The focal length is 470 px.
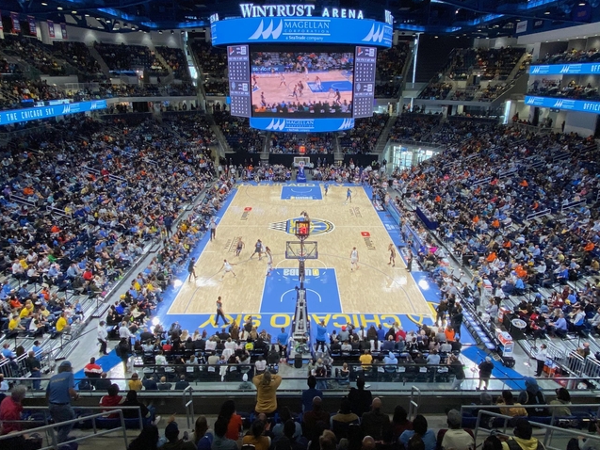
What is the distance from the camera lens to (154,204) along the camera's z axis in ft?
90.3

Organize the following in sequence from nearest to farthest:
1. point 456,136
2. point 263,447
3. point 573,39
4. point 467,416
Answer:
point 263,447 → point 467,416 → point 573,39 → point 456,136

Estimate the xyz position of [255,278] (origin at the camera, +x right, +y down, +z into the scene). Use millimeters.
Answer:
(-1978, 2343, 21361)

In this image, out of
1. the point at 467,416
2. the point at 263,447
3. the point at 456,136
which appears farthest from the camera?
the point at 456,136

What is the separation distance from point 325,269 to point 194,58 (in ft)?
116

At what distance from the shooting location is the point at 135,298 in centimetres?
1762

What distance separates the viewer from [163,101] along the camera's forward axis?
45812mm

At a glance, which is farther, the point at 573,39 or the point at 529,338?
the point at 573,39

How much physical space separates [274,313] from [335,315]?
7.68 ft

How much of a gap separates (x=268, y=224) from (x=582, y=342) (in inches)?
697

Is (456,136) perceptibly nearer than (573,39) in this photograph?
No

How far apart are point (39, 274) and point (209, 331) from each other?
6.64 m

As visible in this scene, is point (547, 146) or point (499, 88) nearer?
point (547, 146)

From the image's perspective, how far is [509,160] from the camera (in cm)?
3089

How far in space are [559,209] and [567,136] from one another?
10317 mm

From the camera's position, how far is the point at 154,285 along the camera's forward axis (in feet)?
62.8

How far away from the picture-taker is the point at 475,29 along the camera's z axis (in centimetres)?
3974

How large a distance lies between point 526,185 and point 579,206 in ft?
14.0

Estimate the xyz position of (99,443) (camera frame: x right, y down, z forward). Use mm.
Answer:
(-2971, 3227, 7216)

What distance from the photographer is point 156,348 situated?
44.8 ft

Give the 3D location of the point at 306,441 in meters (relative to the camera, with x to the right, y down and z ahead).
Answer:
(0.09, 2.68, 6.00)

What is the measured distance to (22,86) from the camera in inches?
1073

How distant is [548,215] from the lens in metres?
22.9
